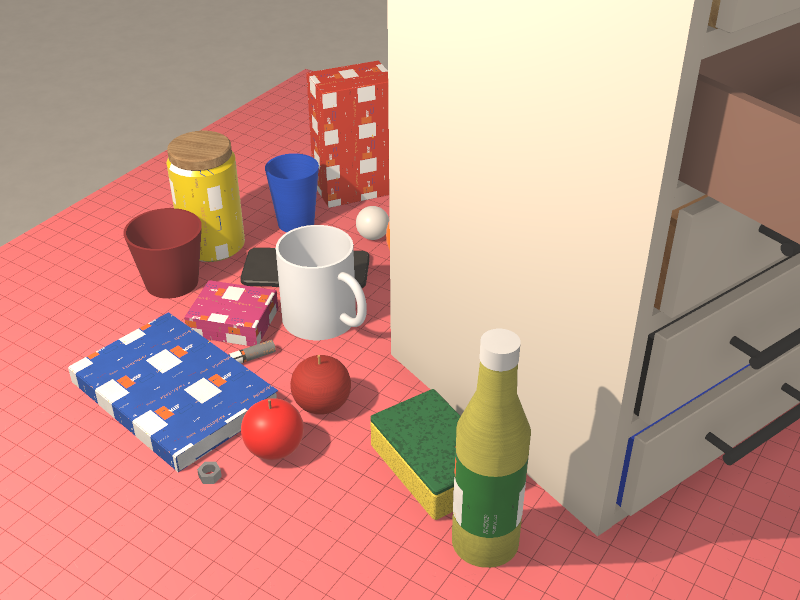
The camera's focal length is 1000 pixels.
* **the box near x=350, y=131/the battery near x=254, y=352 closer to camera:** battery
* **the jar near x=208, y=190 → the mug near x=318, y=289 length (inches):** 8.0
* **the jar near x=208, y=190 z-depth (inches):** 46.0
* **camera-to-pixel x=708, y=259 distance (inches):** 29.3
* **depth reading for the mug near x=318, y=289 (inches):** 42.3
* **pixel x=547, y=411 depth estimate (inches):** 35.0
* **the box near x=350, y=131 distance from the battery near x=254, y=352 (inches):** 13.7
